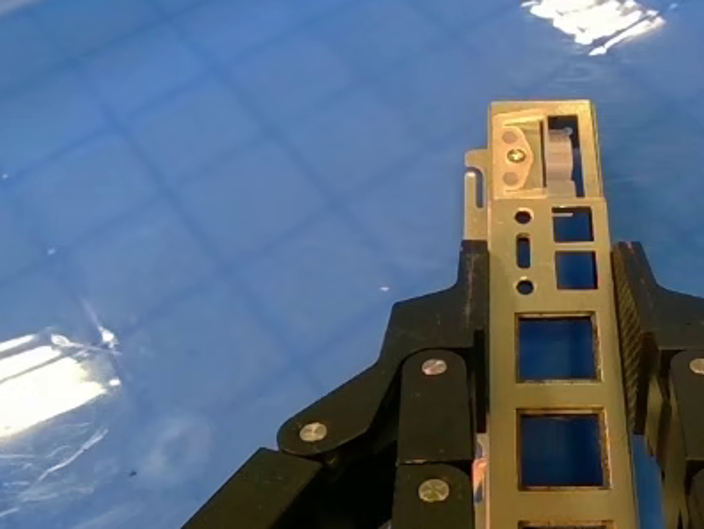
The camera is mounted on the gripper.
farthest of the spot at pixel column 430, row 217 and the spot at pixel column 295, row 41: the spot at pixel column 295, row 41
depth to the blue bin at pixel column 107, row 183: 222 millimeters
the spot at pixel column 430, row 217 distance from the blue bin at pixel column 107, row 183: 87 millimeters
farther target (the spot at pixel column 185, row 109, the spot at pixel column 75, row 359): the spot at pixel column 185, row 109
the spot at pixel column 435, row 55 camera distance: 235 millimeters
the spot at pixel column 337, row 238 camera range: 202 millimeters
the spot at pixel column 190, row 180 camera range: 219 millimeters
